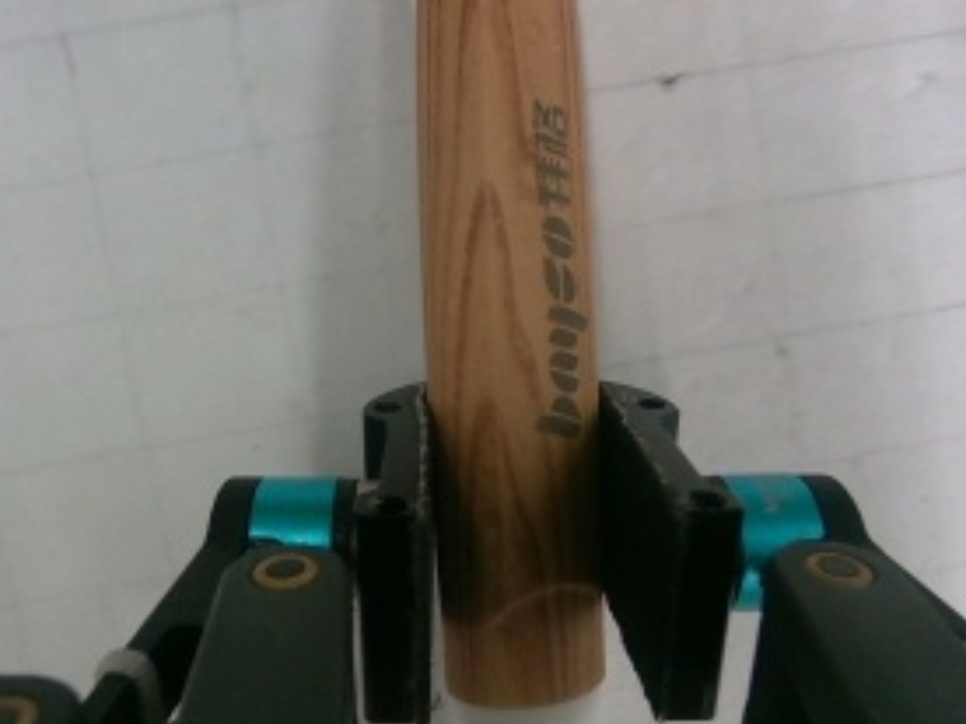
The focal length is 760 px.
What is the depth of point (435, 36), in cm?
8.7
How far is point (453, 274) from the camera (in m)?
0.087
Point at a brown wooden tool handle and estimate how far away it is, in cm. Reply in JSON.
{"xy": [505, 299], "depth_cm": 8.5}
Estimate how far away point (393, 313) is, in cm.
11.2
